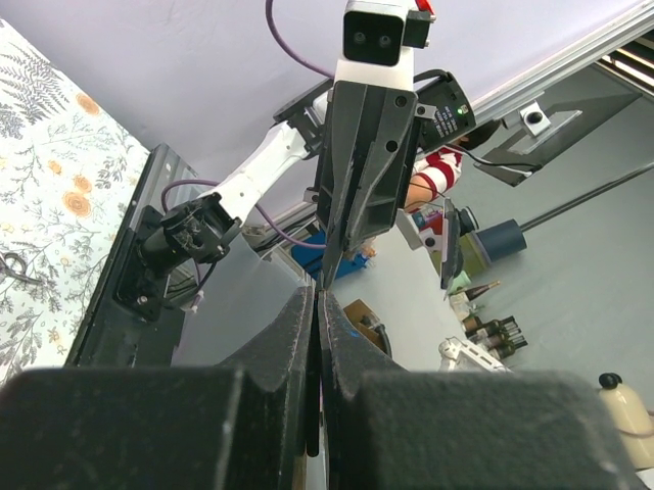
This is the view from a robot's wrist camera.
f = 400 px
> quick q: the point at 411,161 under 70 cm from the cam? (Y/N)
Y.
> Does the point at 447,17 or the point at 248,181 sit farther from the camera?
Looks like the point at 447,17.
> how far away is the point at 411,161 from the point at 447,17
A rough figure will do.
roughly 54 cm
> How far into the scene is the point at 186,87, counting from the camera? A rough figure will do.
The camera is 71 cm from the point at 186,87.
